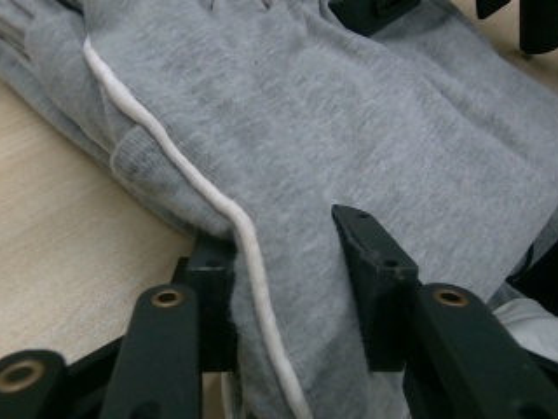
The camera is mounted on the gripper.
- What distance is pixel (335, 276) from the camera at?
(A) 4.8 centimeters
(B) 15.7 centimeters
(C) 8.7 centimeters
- C
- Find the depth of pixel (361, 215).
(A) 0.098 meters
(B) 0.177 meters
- A
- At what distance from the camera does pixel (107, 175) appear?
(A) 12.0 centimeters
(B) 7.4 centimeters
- A
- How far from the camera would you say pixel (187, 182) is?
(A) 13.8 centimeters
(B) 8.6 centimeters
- B
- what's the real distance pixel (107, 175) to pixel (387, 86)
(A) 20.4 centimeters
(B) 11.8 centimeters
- B
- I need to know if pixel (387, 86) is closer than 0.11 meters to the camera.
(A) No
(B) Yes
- A
